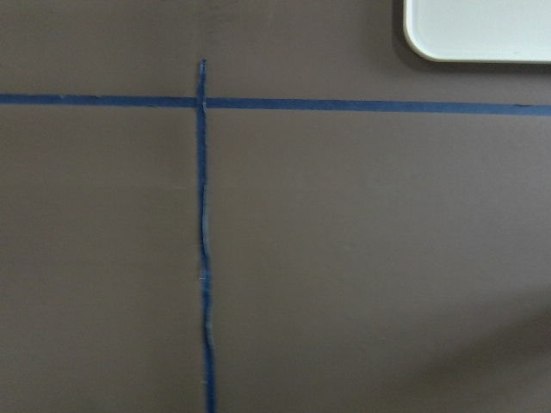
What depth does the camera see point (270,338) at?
Roughly 39.1 centimetres from the viewpoint.
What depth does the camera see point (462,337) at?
Roughly 38.6 centimetres from the viewpoint.
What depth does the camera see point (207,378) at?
Roughly 39.5 centimetres from the viewpoint.
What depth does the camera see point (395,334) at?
Roughly 38.7 centimetres from the viewpoint.
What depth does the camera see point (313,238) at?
Roughly 38.4 centimetres from the viewpoint.
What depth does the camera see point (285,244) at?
Roughly 38.5 centimetres from the viewpoint.
